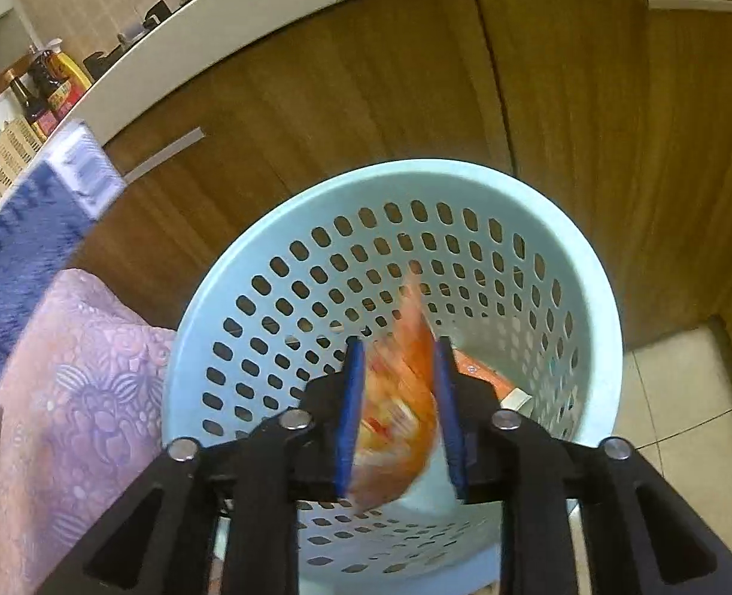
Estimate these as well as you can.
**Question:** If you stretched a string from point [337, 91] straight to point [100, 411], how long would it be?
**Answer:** Roughly 30.3 centimeters.

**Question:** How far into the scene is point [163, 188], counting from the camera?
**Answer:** Its depth is about 31.9 centimeters.

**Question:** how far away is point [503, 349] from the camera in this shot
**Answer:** About 31.3 centimeters.

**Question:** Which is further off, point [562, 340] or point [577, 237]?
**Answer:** My answer is point [562, 340].

